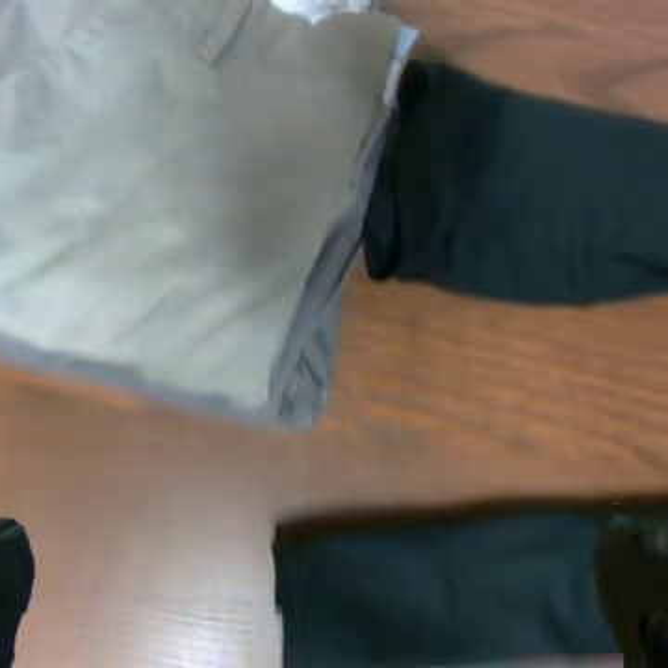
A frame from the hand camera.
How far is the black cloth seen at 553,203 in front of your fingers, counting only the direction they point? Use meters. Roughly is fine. 0.32 m
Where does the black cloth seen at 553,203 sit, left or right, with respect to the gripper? Right
